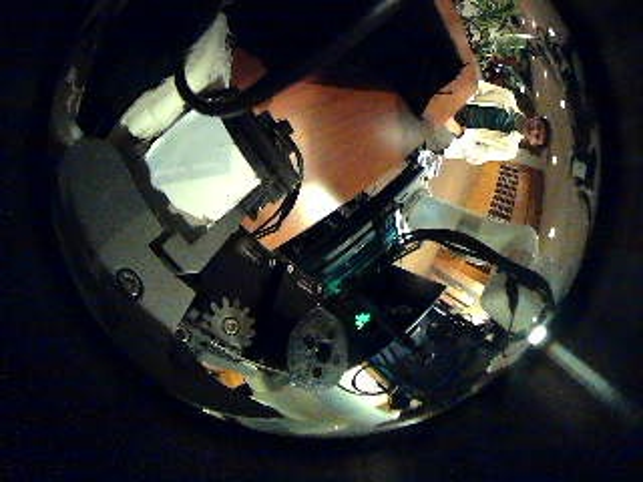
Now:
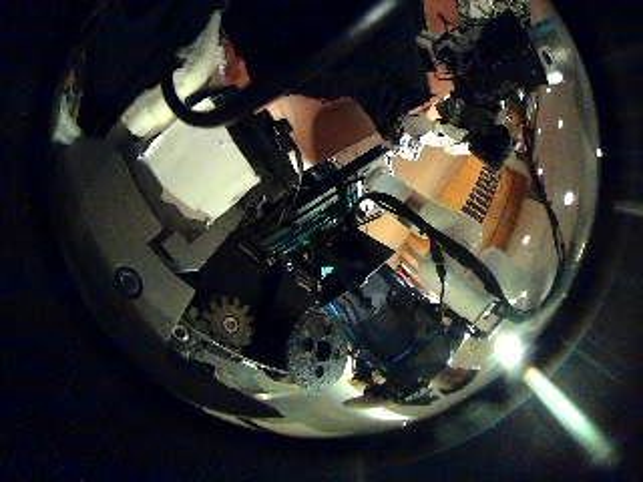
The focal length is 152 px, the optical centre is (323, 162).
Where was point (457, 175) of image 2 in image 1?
[477, 182]
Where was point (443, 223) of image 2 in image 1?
[501, 243]
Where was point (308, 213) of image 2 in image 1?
[339, 259]
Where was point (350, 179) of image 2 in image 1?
[387, 210]
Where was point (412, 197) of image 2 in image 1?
[463, 220]
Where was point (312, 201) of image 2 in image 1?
[344, 244]
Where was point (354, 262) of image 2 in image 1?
[397, 307]
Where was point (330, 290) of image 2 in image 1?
[370, 342]
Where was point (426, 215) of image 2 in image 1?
[485, 239]
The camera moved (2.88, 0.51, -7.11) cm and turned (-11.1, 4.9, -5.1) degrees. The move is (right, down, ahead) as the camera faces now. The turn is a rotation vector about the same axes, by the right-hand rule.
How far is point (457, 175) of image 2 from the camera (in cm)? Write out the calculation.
In image 1: (477, 182)
Lens distortion: too large to triangulate
Depth by eye: about 378.5 cm
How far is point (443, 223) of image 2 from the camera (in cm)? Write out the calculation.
In image 1: (501, 243)
Lens distortion: too large to triangulate
Depth by eye: about 24.4 cm
